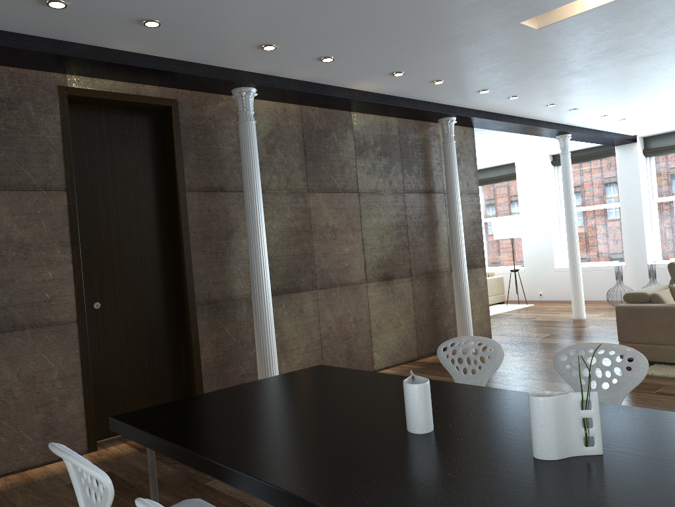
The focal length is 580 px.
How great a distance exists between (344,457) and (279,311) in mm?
3955

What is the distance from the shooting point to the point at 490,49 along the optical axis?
5.08 m

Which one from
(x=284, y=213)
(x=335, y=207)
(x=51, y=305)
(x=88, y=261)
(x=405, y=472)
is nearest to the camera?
(x=405, y=472)

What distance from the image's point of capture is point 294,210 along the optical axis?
232 inches

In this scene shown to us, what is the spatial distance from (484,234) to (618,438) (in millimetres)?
12100

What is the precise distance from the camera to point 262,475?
1.69m

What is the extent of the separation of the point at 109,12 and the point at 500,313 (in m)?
8.66

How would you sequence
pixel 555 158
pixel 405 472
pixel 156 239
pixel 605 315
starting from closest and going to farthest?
pixel 405 472 → pixel 156 239 → pixel 605 315 → pixel 555 158

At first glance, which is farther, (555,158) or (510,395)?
(555,158)

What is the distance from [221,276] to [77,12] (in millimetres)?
2442

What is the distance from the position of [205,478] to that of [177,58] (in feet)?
10.3

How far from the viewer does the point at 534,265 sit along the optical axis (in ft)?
40.3

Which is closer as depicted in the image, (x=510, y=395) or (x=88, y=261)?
(x=510, y=395)

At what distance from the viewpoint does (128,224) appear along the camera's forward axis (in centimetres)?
500

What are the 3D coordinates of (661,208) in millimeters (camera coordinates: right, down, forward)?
(5910, -812, 10664)

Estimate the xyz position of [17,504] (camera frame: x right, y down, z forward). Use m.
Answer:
(-1.95, 1.52, 3.55)

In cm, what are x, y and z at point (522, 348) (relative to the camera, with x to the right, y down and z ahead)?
(227, 116, 717)

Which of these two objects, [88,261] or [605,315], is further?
[605,315]

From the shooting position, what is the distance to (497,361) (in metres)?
3.01

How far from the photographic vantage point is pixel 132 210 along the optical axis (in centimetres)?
503

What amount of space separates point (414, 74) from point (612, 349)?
370 cm

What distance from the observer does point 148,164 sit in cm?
515

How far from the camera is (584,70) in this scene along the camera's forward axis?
599cm
